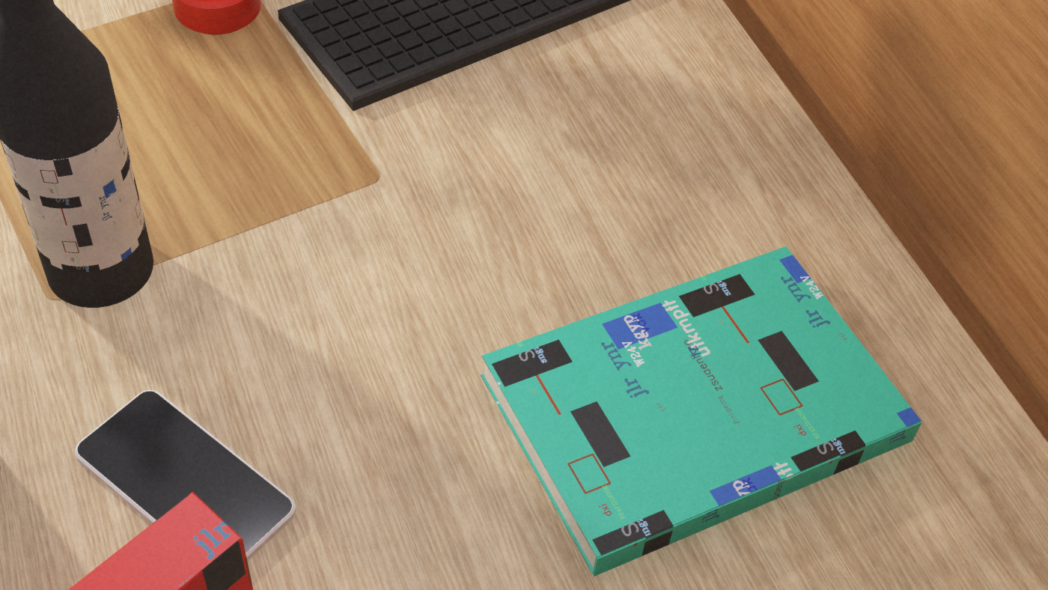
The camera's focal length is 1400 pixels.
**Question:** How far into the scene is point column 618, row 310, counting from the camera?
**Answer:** 991 millimetres.

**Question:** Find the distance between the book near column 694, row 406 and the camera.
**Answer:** 943 millimetres.

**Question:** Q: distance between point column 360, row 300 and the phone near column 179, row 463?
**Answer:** 181 millimetres.

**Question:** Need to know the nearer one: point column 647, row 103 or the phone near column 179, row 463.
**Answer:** The phone near column 179, row 463.

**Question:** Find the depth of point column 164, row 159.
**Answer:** 1091 millimetres.

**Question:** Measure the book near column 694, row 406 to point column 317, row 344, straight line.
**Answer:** 267 millimetres.

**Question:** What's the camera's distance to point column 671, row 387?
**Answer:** 952 millimetres.

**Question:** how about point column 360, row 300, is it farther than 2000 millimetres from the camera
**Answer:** No.

